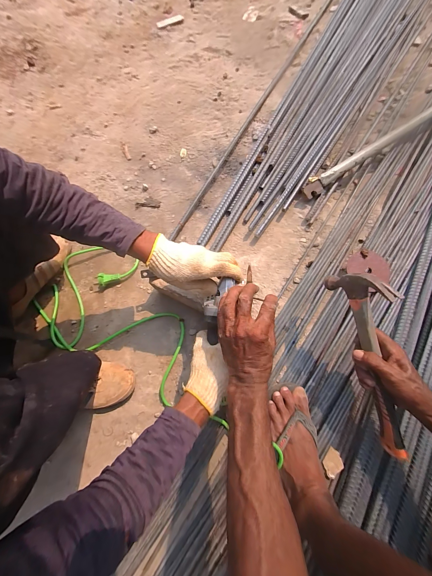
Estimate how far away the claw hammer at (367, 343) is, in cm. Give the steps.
Edge pixels: (341, 274), (407, 457)
True span parallel to the image plane ≈ 34.4 cm
Apparent span = √((407 − 341)² + (457 − 274)²) = 195 px
Focal length ≈ 230 px
Distance = focal length × true span ÷ apparent span = 230 × 34.4 ÷ 195 = 40.6 cm
